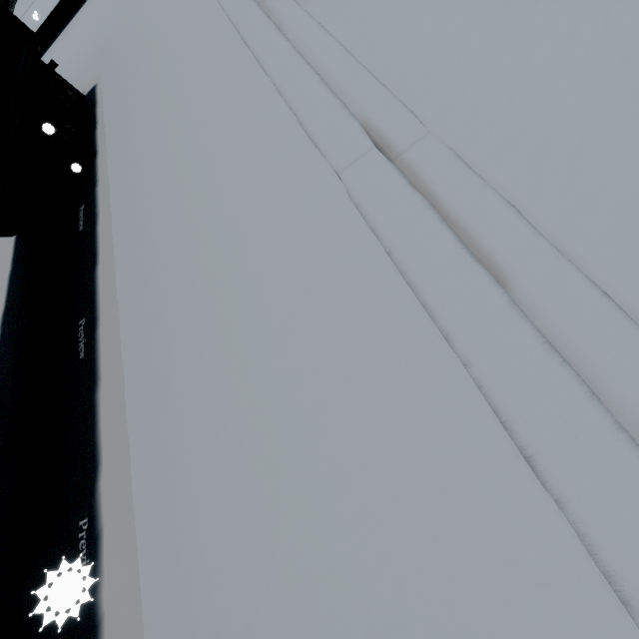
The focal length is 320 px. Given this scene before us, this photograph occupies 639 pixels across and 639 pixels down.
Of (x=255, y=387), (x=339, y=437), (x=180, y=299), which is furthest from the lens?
(x=180, y=299)

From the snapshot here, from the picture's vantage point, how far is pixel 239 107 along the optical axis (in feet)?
11.1

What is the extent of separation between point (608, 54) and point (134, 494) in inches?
173

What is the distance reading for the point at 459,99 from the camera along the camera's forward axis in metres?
2.44

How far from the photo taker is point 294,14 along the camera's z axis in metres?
3.79

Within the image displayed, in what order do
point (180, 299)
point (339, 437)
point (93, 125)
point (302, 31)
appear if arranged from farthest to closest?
1. point (93, 125)
2. point (302, 31)
3. point (180, 299)
4. point (339, 437)

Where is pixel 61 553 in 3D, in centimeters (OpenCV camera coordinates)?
(-263, 238, 325)

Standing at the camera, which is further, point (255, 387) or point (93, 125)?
point (93, 125)

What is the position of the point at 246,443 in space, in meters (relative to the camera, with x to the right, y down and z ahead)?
(-0.48, 0.81, 2.08)

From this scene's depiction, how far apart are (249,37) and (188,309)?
10.7 feet

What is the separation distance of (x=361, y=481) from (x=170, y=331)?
2008mm

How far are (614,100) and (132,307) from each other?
4001 mm

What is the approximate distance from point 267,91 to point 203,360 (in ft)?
8.99

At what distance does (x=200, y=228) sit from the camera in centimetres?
304

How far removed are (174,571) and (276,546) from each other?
79 centimetres

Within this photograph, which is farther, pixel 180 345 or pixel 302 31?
pixel 302 31

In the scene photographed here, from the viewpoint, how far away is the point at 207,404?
2.34m

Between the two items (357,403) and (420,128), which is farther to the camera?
(420,128)

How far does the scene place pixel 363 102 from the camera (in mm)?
2795

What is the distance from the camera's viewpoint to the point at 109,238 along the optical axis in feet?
16.0

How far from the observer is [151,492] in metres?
2.32

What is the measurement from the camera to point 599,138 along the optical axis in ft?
6.18

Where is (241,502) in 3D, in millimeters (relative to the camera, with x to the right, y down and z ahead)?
(-483, 1128, 1968)
